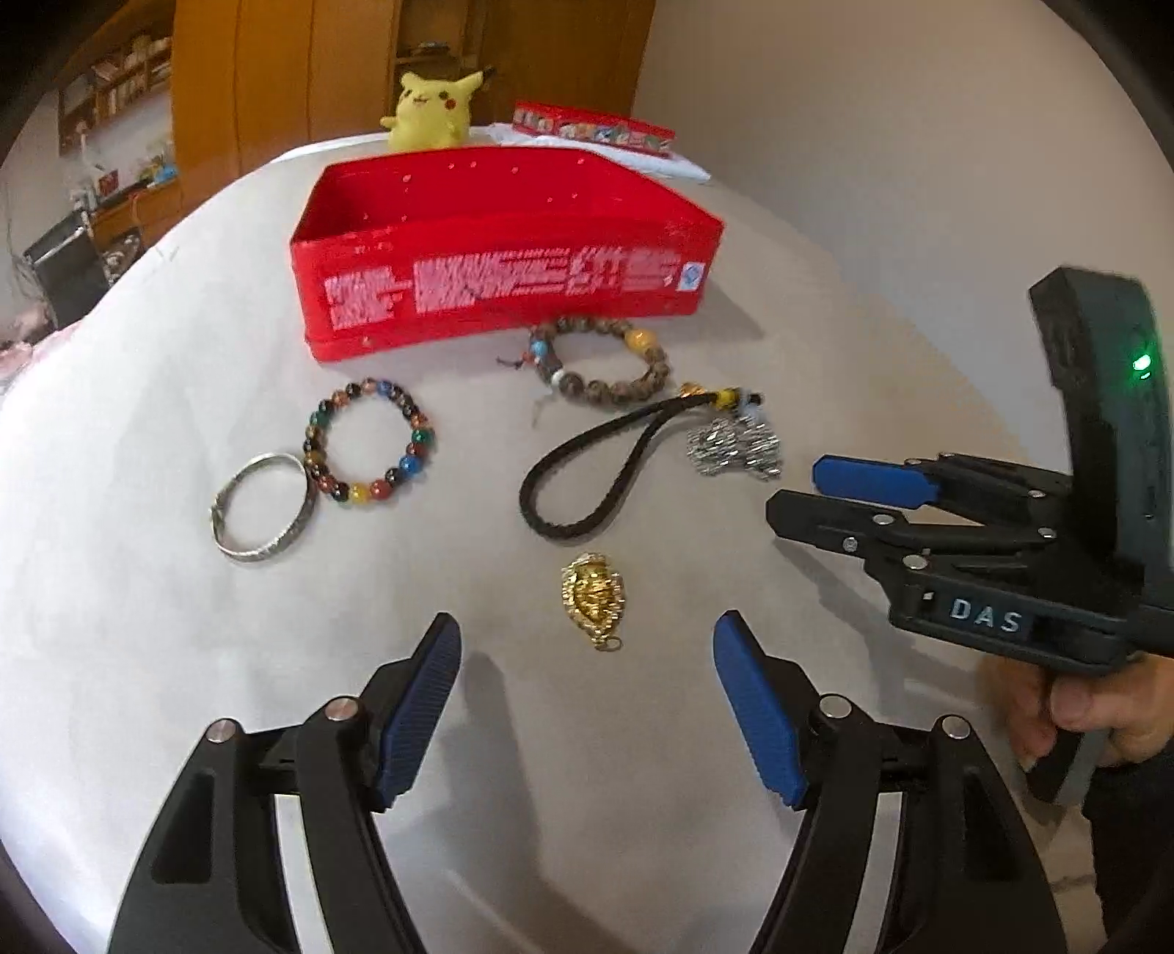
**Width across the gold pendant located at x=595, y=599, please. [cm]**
~2.0 cm.

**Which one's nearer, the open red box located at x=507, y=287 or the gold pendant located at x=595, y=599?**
The gold pendant.

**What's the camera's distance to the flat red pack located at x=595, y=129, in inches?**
~22.2 in.

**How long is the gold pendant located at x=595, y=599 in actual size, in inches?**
~1.3 in.

